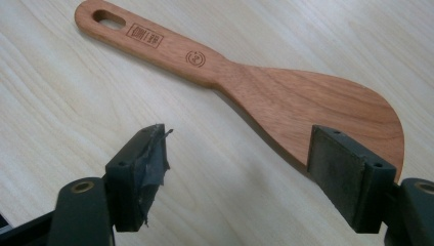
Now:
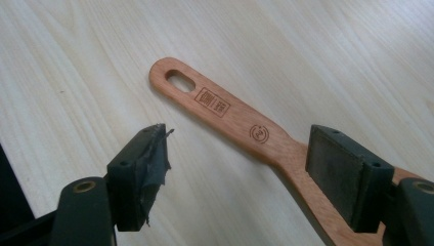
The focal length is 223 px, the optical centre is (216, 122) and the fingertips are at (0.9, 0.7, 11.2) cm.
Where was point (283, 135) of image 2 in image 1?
[218, 58]
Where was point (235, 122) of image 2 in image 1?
[171, 51]
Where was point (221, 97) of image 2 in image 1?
[153, 31]
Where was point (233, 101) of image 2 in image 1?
[166, 33]
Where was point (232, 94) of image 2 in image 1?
[164, 27]
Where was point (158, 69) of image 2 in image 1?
[83, 10]
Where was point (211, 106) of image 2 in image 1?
[144, 39]
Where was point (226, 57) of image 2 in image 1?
out of view
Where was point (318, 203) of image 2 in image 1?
[262, 113]
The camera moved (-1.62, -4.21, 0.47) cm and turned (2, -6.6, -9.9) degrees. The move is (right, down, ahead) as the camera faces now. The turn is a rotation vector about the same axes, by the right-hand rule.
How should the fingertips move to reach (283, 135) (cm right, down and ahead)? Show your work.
Match in image 1: (218, 58)
Lens distortion: small
Without the rotation = (218, 58) rotated by (-2, 6.6, 9.9) degrees = (254, 69)
Shift in y = 69 − 135 = -66 px
Pixels from centre = 69 − 122 = -53 px
Depth = (focal length × move down − pixels from centre × move ahead) ÷ shift = (223 × (-4.21) − (-53) × 0.47) ÷ (-66) = (-938.83 − (-24.91)) ÷ (-66) = -913.92 ÷ (-66) = 13.8 cm
Right of the camera = (x − centre x) × depth ÷ focal length = (283 − 216) × 13.8 ÷ 223 = 4.1 cm
Down from the camera = (y − centre y) × depth ÷ focal length = (135 − 122) × 13.8 ÷ 223 = 0.8 cm
Offset = (right, down, depth) − fingertips = (4.1, 0.8, 13.8) − (0.9, 0.7, 11.2) = (3.2, 0.1, 2.6) cm
Between the fingers? no
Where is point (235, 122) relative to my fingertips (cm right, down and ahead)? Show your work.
Match in image 1: (171, 51)
Lens distortion: small
Without the rotation = (171, 51) rotated by (-2, 6.6, 9.9) degrees = (209, 56)
Shift in y = 56 − 122 = -66 px
Pixels from centre = 56 − 122 = -66 px
Depth = (focal length × move down − pixels from centre × move ahead) ÷ shift = (223 × (-4.21) − (-66) × 0.47) ÷ (-66) = (-938.83 − (-31.02)) ÷ (-66) = -907.81 ÷ (-66) = 13.8 cm
Right of the camera = (x − centre x) × depth ÷ focal length = (235 − 216) × 13.8 ÷ 223 = 1.2 cm
Down from the camera = (y − centre y) × depth ÷ focal length = (122 − 122) × 13.8 ÷ 223 = 0.0 cm
Offset = (right, down, depth) − fingertips = (1.2, 0.0, 13.8) − (0.9, 0.7, 11.2) = (0.3, -0.7, 2.6) cm
Between the fingers? no
